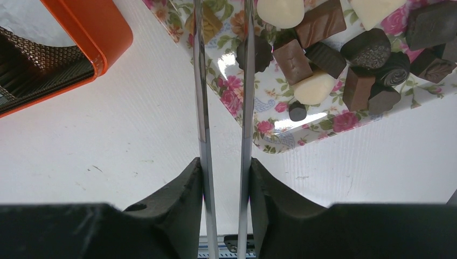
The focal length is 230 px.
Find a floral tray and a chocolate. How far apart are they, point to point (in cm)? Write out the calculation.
Floral tray: pixel (281, 134), depth ≈ 26.3 cm
Chocolate: pixel (367, 49), depth ≈ 17.6 cm
Offset in the image plane ≈ 8.0 cm
Depth offset = 26.3 − 17.6 = 8.7 cm
Distance = √(offset in the image plane² + depth offset²) = √(8.0² + 8.7²) = 11.8 cm
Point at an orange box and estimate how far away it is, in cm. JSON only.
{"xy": [43, 70], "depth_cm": 21.7}
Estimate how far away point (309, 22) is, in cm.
16.6
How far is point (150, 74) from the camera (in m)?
0.225
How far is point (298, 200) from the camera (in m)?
0.079
